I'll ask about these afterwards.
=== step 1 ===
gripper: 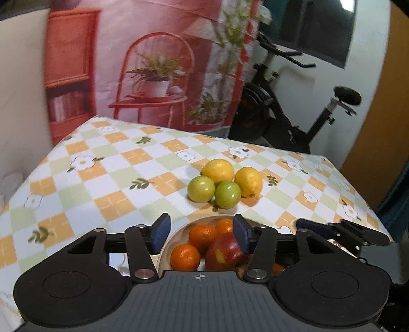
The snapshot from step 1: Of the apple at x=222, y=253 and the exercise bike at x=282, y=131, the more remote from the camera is the exercise bike.
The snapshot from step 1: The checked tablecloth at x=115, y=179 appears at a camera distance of 33.8 cm.
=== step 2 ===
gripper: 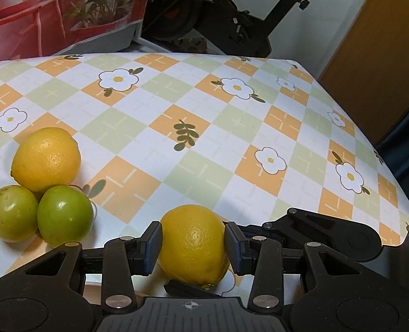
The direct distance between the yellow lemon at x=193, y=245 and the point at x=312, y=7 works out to 134.9 cm.
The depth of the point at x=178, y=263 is 14.7 cm.
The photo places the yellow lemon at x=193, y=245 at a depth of 14.7 cm.
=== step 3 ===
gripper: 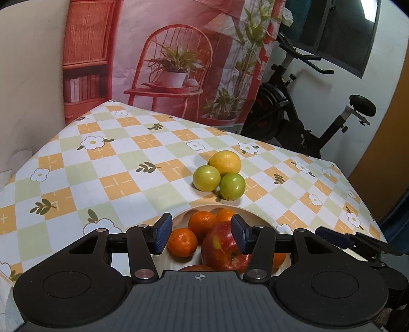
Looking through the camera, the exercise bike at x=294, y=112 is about 121.5 cm away.
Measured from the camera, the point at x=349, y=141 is 112.6 cm away.
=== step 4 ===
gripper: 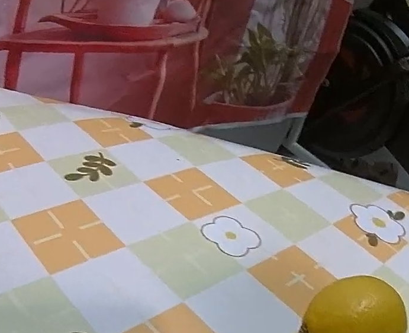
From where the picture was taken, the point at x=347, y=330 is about 20.3 cm away.
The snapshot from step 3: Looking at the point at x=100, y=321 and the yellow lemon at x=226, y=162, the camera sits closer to the point at x=100, y=321.
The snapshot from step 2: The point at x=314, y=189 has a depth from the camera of 29.2 cm.
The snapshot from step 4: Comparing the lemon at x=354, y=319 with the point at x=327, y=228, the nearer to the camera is the lemon at x=354, y=319.
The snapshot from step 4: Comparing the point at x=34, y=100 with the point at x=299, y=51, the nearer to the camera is the point at x=34, y=100.
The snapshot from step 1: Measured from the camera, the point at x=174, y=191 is 34.7 cm away.
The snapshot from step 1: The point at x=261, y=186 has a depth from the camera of 35.1 cm.
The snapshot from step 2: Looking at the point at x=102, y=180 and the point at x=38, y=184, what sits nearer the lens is the point at x=38, y=184.
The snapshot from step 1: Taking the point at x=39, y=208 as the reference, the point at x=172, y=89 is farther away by 69.7 cm.
